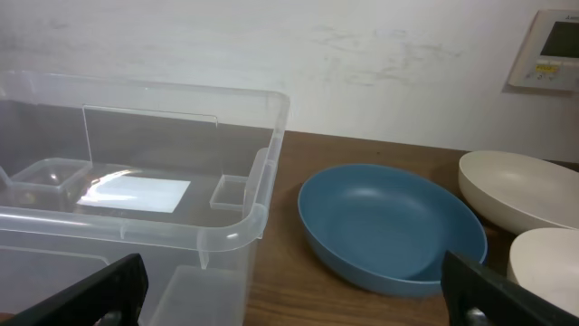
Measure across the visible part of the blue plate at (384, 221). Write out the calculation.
True size ≈ 18.5 cm
Edges: (301, 217), (486, 245)
Size in the image = √((486 - 301)² + (245 - 217)²) = 187 px
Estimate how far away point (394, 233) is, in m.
0.357
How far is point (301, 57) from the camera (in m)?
0.559
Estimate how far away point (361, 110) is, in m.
0.593
